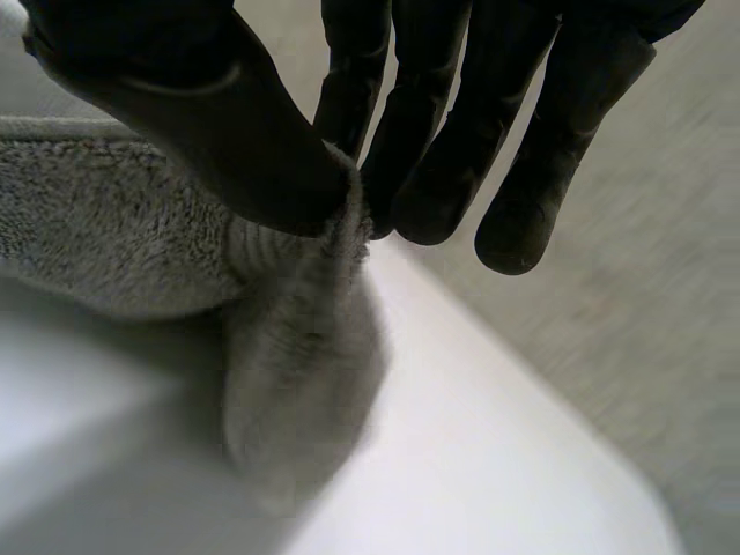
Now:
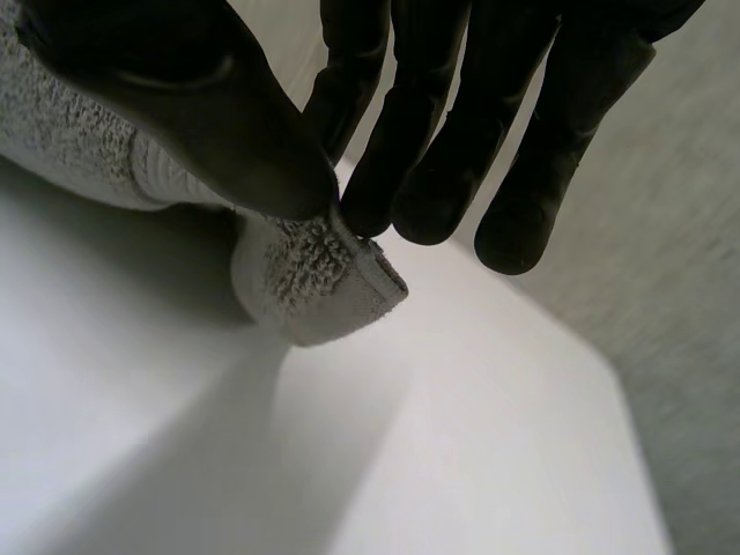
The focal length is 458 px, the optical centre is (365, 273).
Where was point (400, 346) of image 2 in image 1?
[460, 473]
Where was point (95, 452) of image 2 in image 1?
out of view
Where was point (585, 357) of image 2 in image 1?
[629, 485]
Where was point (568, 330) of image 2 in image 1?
[608, 448]
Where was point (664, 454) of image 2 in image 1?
out of view
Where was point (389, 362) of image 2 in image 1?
[451, 496]
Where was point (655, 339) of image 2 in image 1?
[706, 473]
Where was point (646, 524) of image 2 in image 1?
out of view
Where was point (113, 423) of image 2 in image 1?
out of view
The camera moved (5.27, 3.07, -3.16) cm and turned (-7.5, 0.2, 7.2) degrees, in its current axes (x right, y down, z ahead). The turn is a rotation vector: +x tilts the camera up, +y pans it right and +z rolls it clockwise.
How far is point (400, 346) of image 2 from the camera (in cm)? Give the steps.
In image 1: (460, 473)
Lens distortion: small
Corrected for the turn = (460, 473) rotated by (7.5, -0.2, -7.2) degrees = (474, 393)
Parallax in x = 474 - 400 = 74 px
Pixels from centre = 474 - 365 = 109 px
Depth = (focal length * move right - pixels from centre * move ahead) / parallax = (458 * 5.27 - 109 * (-3.16)) / 74 = (2413.66 - (-344.44)) / 74 = 2758.1 / 74 = 37.3 cm
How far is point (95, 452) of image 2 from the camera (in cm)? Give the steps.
In image 1: out of view, so can't triangulate
Depth ~ 17.8 cm
